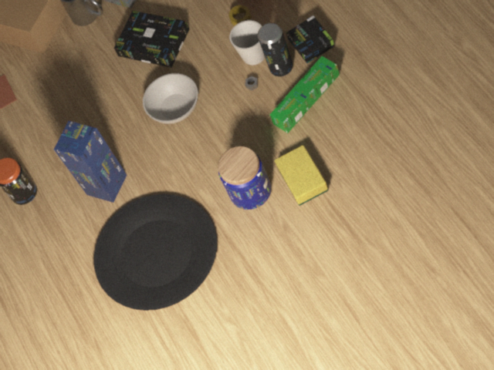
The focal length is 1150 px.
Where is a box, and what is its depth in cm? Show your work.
Location: (304, 94)
Edges: (276, 126), (332, 62)
Size in pixels = sqrt((332 - 276)**2 + (126 - 62)**2) = 85 px
Physical size ~ 18.2 cm
Distance = focal length * physical size / size in pixels = 1150 * 18.2 / 85 = 246.2 cm
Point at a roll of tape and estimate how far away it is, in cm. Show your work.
Location: (238, 11)
Edges: (229, 18), (249, 11)
Size in pixels = sqrt((249 - 229)**2 + (18 - 11)**2) = 21 px
Physical size ~ 4.9 cm
Distance = focal length * physical size / size in pixels = 1150 * 4.9 / 21 = 268.3 cm
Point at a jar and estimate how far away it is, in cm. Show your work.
Location: (244, 177)
Edges: (225, 187), (263, 168)
Size in pixels = sqrt((263 - 225)**2 + (187 - 168)**2) = 42 px
Physical size ~ 8.6 cm
Distance = focal length * physical size / size in pixels = 1150 * 8.6 / 42 = 235.5 cm
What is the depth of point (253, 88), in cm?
250.2
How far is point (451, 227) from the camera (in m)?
2.253
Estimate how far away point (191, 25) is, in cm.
262.8
